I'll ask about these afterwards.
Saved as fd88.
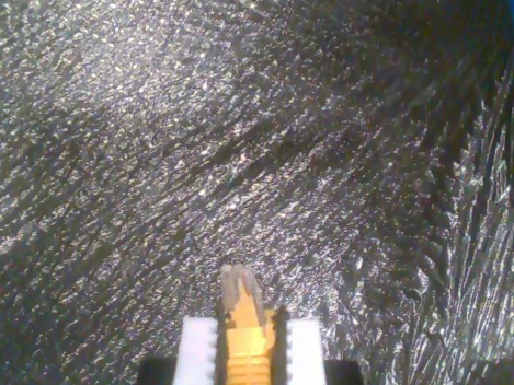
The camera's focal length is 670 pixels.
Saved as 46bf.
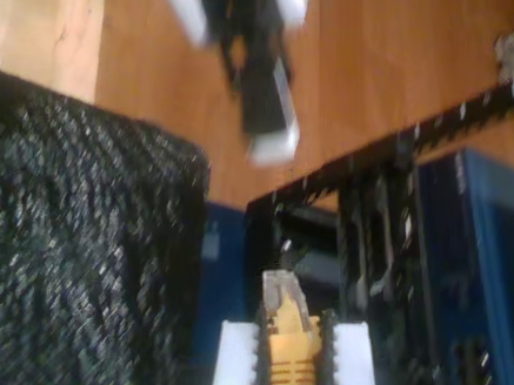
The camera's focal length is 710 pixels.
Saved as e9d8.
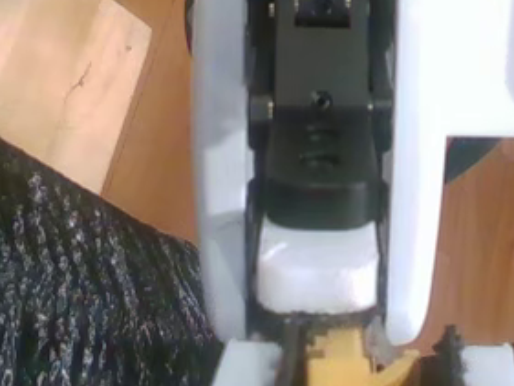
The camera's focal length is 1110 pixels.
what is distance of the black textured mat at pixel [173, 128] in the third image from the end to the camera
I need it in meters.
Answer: 0.345 m.
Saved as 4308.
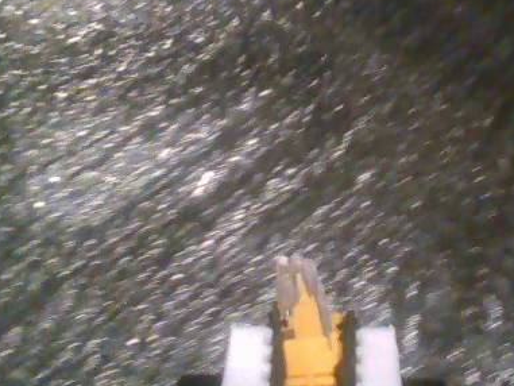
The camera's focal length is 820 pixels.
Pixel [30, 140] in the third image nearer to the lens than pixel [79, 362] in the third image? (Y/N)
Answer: N.
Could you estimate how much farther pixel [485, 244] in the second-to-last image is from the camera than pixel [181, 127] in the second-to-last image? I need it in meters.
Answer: 0.458 m.
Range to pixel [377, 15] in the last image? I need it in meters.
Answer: 0.312 m.
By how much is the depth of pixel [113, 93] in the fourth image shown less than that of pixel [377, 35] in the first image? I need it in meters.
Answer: 0.074 m.
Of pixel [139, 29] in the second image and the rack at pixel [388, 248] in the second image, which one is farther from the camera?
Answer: Pixel [139, 29] in the second image.
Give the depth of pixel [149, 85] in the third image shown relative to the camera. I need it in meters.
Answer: 1.970 m.
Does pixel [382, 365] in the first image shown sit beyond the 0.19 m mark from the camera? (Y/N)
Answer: Y.
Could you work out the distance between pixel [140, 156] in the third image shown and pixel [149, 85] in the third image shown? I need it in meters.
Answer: 0.133 m.
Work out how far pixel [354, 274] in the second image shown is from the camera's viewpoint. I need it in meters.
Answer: 0.570 m.
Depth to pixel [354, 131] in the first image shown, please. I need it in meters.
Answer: 0.359 m.
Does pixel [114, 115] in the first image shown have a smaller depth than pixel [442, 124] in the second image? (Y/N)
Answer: Y.
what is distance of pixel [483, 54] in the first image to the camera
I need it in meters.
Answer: 0.374 m.
